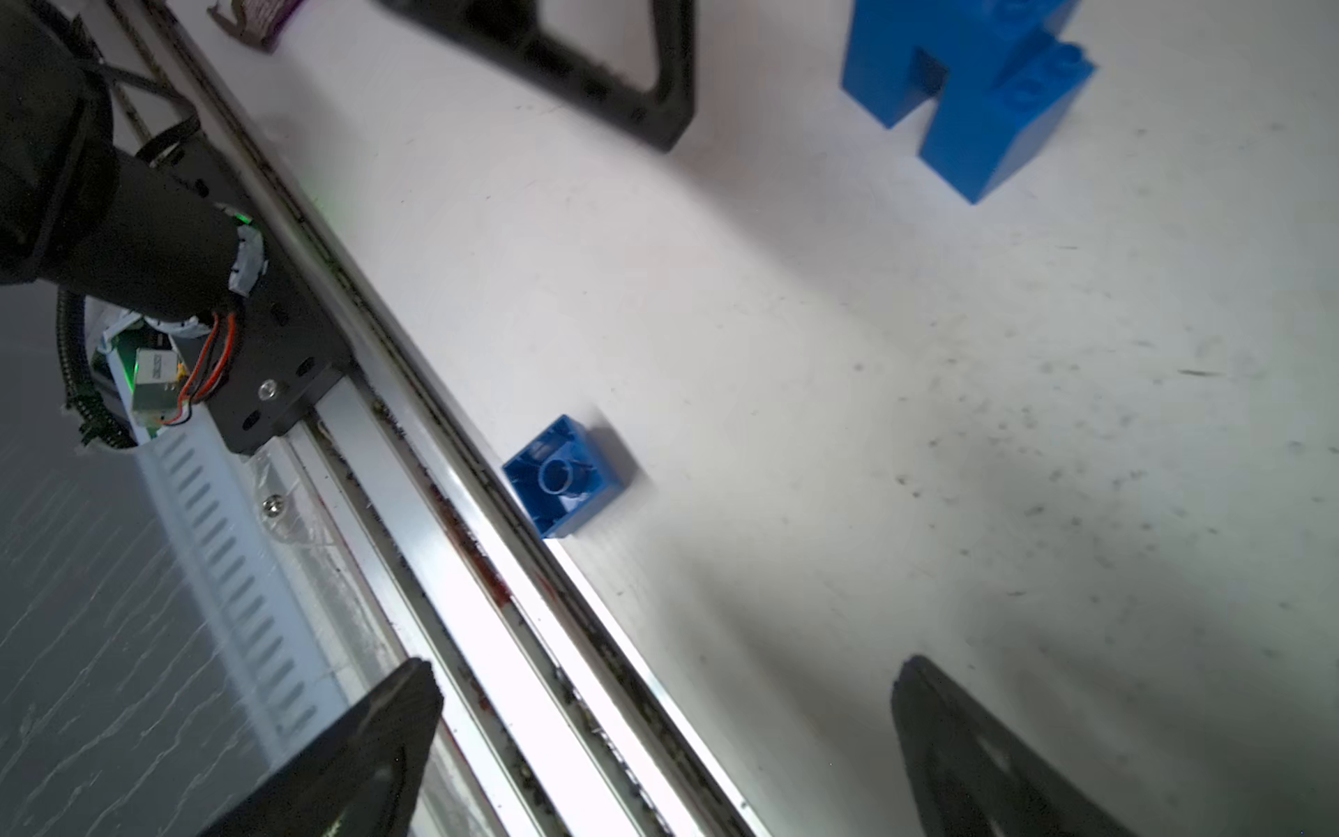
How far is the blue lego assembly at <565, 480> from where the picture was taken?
Estimated at 18.4 centimeters.
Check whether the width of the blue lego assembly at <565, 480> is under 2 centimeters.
no
